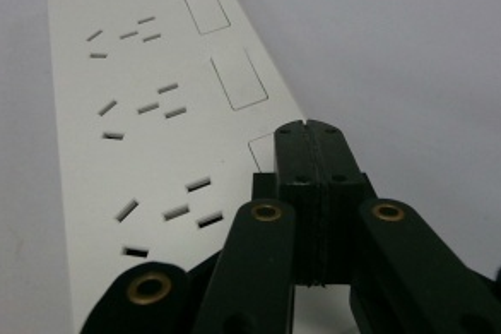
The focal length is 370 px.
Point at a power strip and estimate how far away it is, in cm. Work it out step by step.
Location: (173, 98)
Edge pixels: (59, 137), (301, 116)
Size in pixels = √((301 - 59)² + (137 - 116)²) = 243 px
Actual size ≈ 8.7 cm
Depth = focal length × actual size / size in pixels = 370 × 8.7 / 243 = 13.2 cm
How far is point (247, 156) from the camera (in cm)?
12.2
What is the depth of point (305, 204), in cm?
8.0
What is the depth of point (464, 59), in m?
0.17
